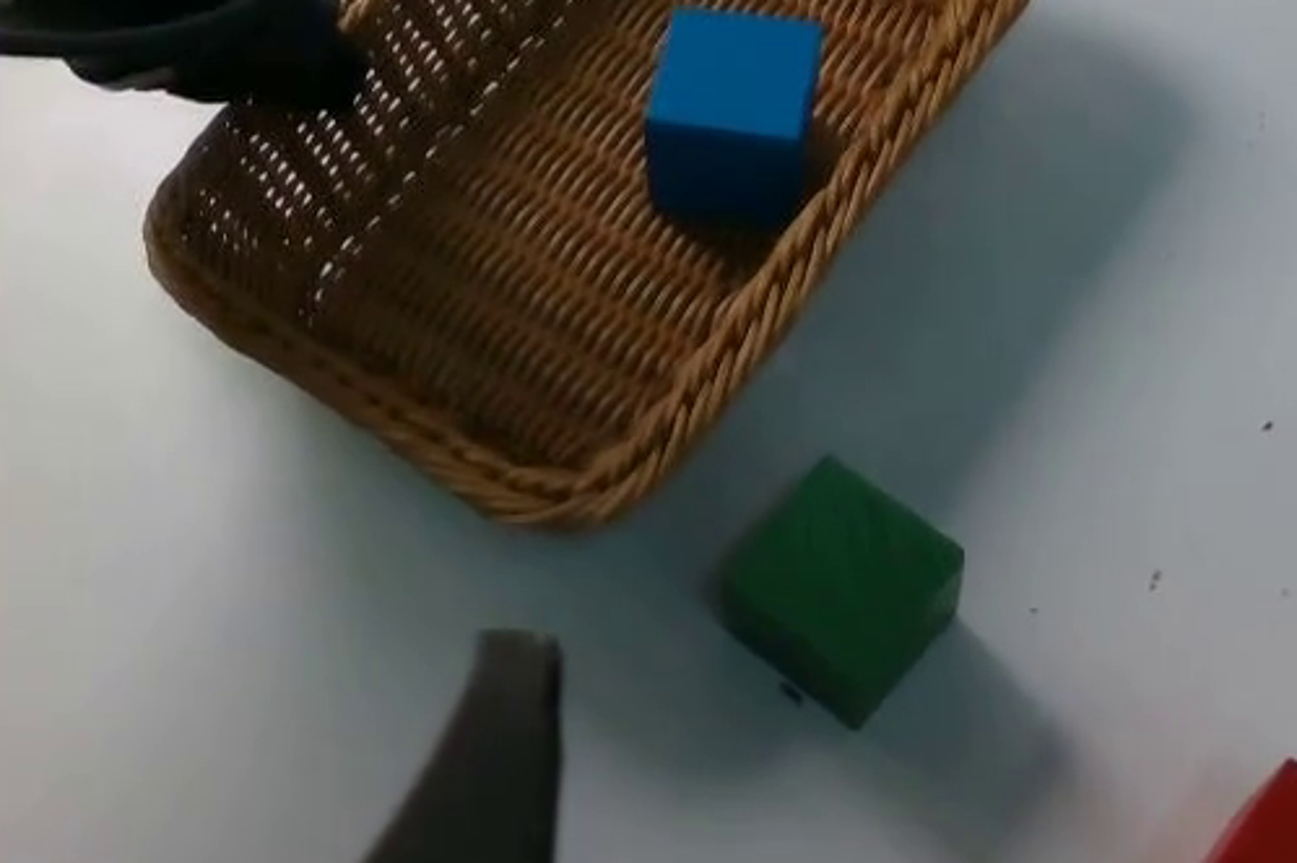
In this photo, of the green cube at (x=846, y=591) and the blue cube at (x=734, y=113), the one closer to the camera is the green cube.
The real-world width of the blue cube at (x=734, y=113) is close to 0.052m.
